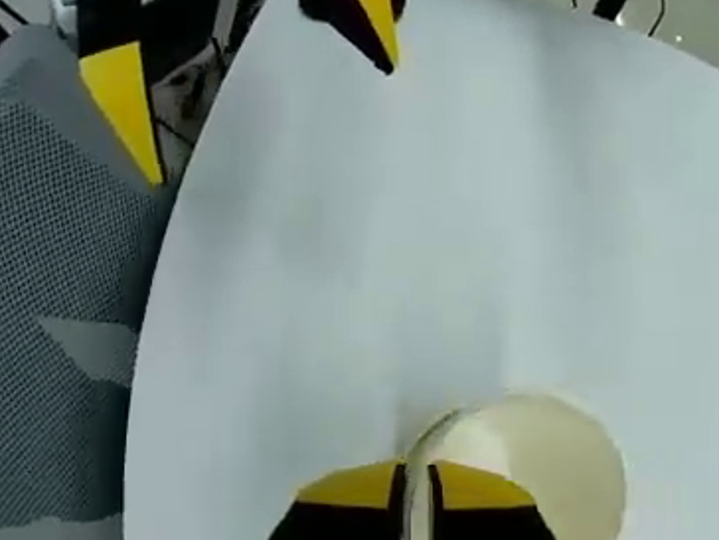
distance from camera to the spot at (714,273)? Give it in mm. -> Approximately 259 mm.
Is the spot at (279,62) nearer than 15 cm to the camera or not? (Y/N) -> N
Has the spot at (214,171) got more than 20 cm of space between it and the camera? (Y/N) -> Y
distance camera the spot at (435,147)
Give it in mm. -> I'd estimate 291 mm.
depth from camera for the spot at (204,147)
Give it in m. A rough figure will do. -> Around 0.29 m.
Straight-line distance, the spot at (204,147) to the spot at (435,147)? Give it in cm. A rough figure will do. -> Around 18 cm, point to point.
